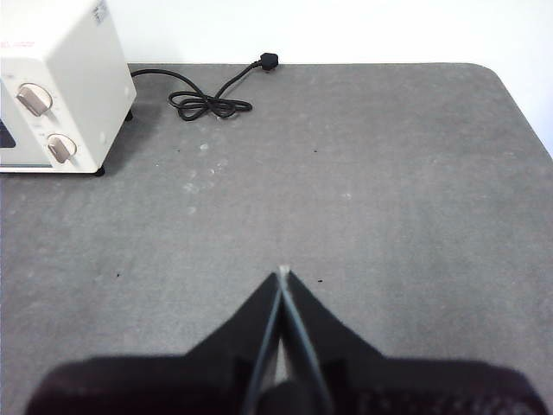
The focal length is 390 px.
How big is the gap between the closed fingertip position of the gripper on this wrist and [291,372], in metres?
0.033

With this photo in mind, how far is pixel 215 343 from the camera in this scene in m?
0.083

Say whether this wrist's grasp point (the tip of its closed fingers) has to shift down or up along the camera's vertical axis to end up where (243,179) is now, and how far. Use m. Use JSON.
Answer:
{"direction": "up", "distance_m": 0.067}

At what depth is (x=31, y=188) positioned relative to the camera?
57.4 centimetres

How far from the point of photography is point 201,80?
776mm

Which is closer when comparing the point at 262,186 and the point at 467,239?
the point at 467,239

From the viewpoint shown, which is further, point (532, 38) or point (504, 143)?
point (532, 38)

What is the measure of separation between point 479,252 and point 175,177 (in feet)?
1.428

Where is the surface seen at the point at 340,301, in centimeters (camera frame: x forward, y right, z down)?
(45.3, 6.7, 11.1)

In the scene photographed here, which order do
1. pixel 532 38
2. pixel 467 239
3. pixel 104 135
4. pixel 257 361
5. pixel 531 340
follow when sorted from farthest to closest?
1. pixel 532 38
2. pixel 104 135
3. pixel 467 239
4. pixel 531 340
5. pixel 257 361

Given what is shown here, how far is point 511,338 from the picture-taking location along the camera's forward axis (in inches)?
16.64

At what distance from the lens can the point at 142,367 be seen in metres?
0.055

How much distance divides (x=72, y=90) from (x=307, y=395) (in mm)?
514

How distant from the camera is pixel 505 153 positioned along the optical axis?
2.050ft

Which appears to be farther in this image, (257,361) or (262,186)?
(262,186)

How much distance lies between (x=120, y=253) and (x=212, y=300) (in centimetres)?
14.1

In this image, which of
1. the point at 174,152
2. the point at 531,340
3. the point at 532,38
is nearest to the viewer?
the point at 531,340

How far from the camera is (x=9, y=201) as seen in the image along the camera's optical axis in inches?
21.90

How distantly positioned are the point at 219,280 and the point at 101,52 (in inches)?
14.40

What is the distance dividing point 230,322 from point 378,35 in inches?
31.53

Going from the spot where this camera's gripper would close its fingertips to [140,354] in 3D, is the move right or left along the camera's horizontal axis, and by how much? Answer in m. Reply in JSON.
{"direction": "left", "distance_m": 0.151}

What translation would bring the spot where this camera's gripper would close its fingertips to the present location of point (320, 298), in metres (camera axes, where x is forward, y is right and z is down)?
(0.322, 0.043, 0.082)

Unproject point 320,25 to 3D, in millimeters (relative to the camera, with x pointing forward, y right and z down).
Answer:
(763, 73, -353)

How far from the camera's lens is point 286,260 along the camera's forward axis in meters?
0.491

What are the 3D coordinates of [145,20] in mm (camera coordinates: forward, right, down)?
(758, -266, -360)

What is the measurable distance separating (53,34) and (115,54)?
14.5 cm

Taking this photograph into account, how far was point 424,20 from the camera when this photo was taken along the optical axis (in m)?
0.753
